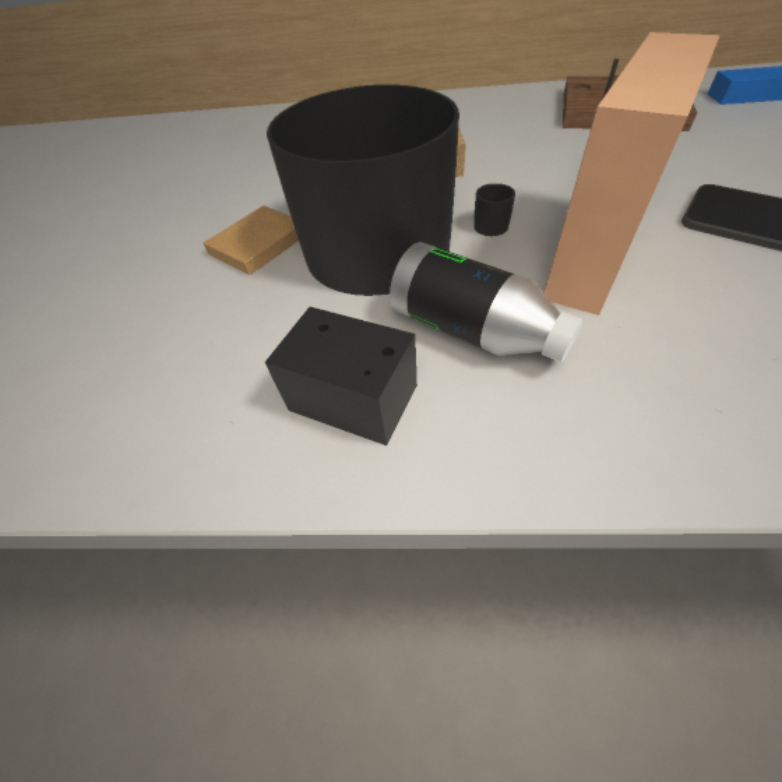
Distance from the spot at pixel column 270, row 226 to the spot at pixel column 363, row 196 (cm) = 16 centimeters
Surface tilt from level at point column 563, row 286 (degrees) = 90 degrees
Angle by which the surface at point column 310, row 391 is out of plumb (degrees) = 0 degrees
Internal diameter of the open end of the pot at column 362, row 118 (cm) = 14 centimeters
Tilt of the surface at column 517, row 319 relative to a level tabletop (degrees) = 52 degrees
